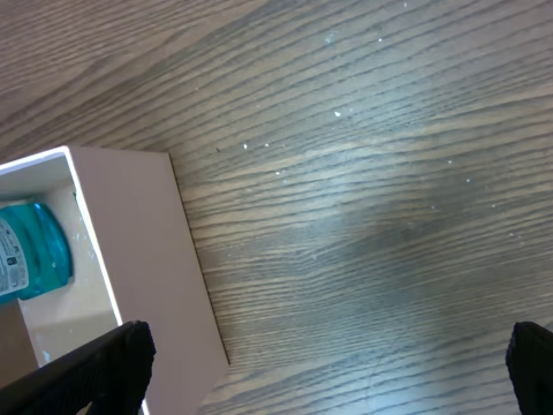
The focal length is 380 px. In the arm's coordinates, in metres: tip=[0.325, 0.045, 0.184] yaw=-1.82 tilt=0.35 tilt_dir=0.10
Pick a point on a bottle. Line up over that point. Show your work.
Bottle: pixel (14, 249)
Spot straight below the gripper: (358, 227)
Gap right in the picture ≈ -0.256 m
Gap up in the picture ≈ -0.018 m
Picture right, in the arm's axes = (cos(yaw), sin(yaw)) = (cos(-1.82), sin(-1.82)) = (-0.247, -0.969)
Picture up, in the arm's axes = (-sin(yaw), cos(yaw)) = (0.969, -0.247)
Move = gap right × picture right + gap up × picture up = -0.256 × (-0.247, -0.969) + (-0.018) × (0.969, -0.247) = (0.046, 0.253) m
New position = tip + move = (0.325, 0.045) + (0.046, 0.253) = (0.371, 0.298) m
Distance to move = √(0.046² + 0.253²) = 0.257 m
Lined up before moving (within 0.02 m)? 0.257 ≥ 0.02, so no
